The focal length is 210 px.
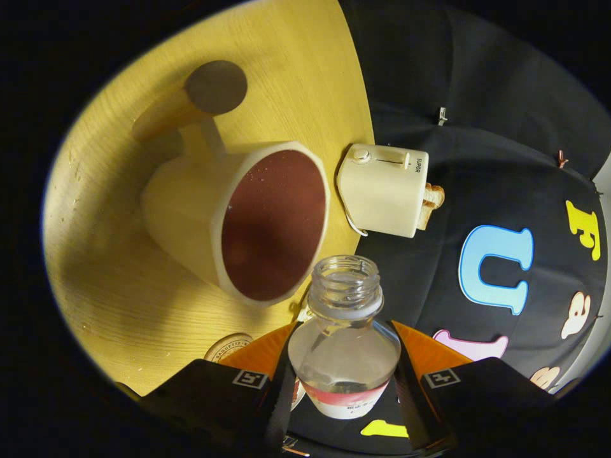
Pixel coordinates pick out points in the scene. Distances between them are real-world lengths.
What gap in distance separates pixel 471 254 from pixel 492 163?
54.6 centimetres

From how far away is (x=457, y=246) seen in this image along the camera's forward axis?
50.8 centimetres

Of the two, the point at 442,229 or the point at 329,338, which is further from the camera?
the point at 442,229

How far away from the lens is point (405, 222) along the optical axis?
1.219ft

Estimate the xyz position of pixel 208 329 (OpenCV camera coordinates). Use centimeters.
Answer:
(-10.6, 11.3, 17.3)

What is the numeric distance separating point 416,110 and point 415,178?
0.787 m

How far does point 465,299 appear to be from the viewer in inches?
16.91

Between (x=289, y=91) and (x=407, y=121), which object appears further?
(x=407, y=121)

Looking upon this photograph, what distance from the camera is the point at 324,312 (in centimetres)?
8.8

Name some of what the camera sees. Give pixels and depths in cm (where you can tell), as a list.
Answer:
- cream toaster (382,196): 33.1 cm
- wooden table (126,280)
- round disc (226,346): 19.2 cm
- bottle (344,337): 8.8 cm
- darker disc (216,87)
- cup (235,222)

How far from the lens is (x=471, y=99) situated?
1.684ft

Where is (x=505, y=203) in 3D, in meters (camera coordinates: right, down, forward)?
(0.706, -0.120, 0.490)

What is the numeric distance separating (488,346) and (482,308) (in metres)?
0.152

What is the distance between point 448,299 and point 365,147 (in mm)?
510

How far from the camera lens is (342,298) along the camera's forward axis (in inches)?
3.30

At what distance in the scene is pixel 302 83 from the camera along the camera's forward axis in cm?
21.7

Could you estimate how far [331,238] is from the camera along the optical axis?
0.435 metres

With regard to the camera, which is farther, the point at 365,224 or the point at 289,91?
the point at 365,224
